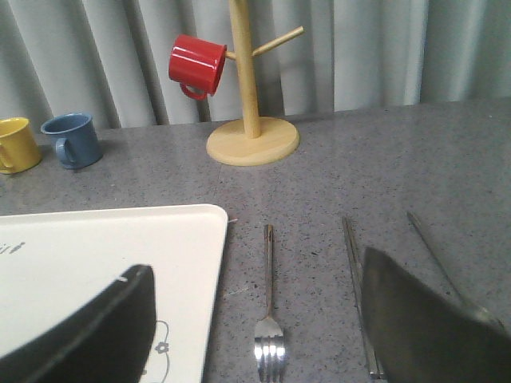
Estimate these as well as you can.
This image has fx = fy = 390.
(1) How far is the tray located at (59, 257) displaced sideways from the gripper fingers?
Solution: Roughly 22.0 centimetres left.
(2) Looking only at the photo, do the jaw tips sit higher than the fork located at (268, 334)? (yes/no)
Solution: Yes.
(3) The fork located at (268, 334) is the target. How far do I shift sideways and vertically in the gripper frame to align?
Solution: You'd move 0.9 centimetres right and 16.5 centimetres down.
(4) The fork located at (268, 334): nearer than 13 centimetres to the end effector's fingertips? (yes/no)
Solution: No
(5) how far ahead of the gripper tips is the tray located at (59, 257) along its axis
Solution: Approximately 28.3 centimetres.
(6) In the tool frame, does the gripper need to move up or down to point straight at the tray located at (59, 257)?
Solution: Go down.
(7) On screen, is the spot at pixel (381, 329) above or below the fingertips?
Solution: In the picture, the spot at pixel (381, 329) is below the fingertips.
